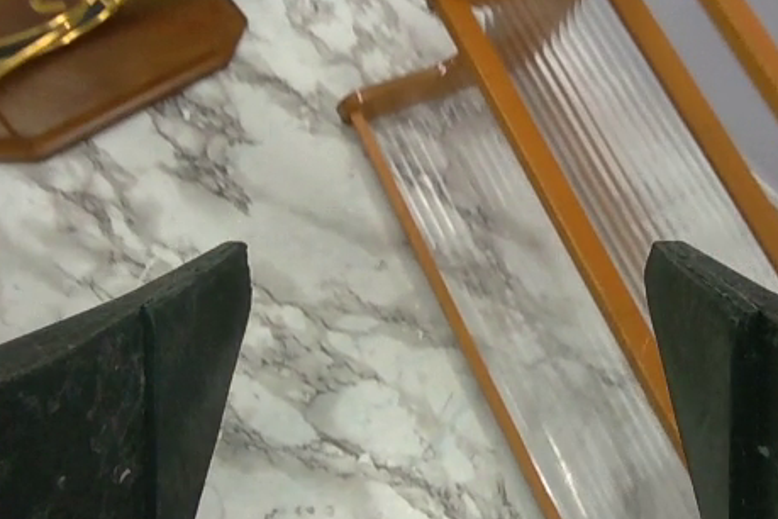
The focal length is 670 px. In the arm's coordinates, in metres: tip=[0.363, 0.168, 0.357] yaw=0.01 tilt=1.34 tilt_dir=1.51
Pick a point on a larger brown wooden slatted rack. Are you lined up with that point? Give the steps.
Larger brown wooden slatted rack: at (565, 143)
Going straight down, the gripper lands at: (310, 415)
Gap right in the picture ≈ 0.195 m
Gap up in the picture ≈ 0.230 m
Picture right, in the arm's axes = (cos(yaw), sin(yaw)) = (cos(0.01), sin(0.01)) = (1.000, 0.010)
Picture up, in the arm's axes = (-sin(yaw), cos(yaw)) = (-0.010, 1.000)
Move = gap right × picture right + gap up × picture up = 0.195 × (1.000, 0.010) + 0.230 × (-0.010, 1.000) = (0.193, 0.232) m
Target = tip + move = (0.363, 0.168) + (0.193, 0.232) = (0.556, 0.400) m
Distance to move = √(0.193² + 0.232²) = 0.302 m
Lined up (within 0.02 m)? 0.302 ≥ 0.02, so no
